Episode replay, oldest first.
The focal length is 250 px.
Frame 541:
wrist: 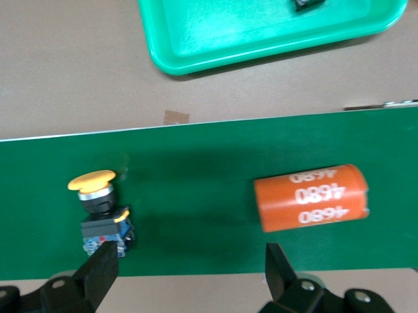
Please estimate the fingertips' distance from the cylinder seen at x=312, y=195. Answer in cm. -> From the end effector fingertips to the cylinder seen at x=312, y=195 it is 10.4 cm.
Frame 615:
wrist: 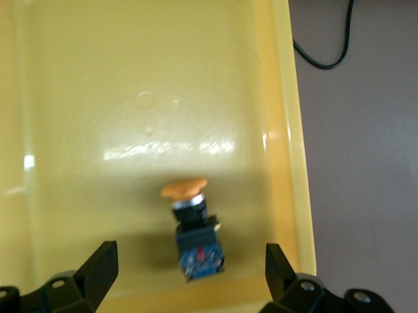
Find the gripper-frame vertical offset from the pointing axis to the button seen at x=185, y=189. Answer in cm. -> Relative to where the jaws point in the wrist view, the button seen at x=185, y=189 is 2.8 cm up.
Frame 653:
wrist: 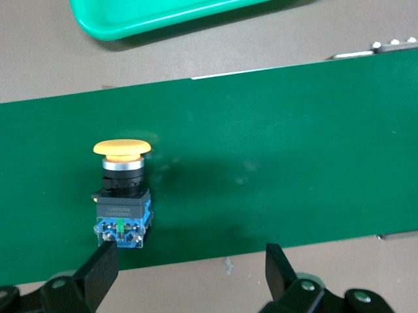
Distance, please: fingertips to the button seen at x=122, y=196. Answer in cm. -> From the end effector fingertips to the button seen at x=122, y=196 it is 6.0 cm.
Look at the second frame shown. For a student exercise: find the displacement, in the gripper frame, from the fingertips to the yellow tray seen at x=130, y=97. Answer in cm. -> To touch the yellow tray seen at x=130, y=97, the robot must shift its gripper 6.1 cm left, 10.6 cm up and 8.0 cm forward.
